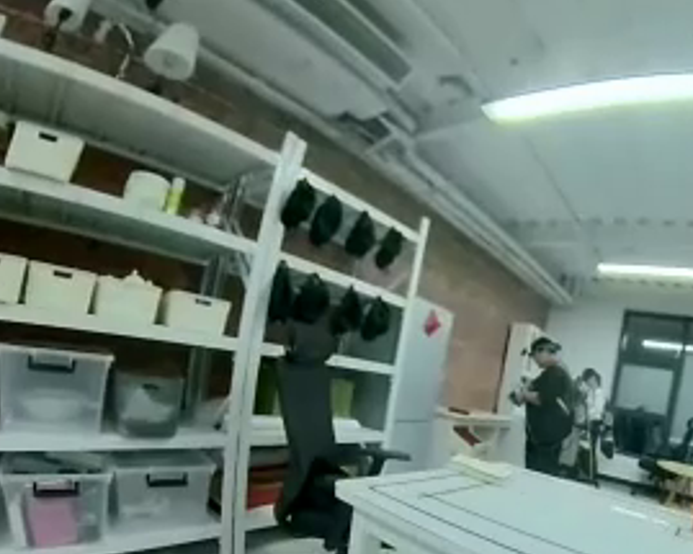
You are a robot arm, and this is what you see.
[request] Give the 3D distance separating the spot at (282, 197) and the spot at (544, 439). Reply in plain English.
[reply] The distance is about 8.3 feet.
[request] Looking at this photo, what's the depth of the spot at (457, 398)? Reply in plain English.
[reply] Estimated at 12.7 feet.
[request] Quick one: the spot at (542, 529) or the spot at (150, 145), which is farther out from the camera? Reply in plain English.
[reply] The spot at (150, 145), I'd say.
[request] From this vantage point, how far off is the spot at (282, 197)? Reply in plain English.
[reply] Estimated at 6.4 feet.
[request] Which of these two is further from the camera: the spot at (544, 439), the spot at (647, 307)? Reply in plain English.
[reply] the spot at (647, 307)
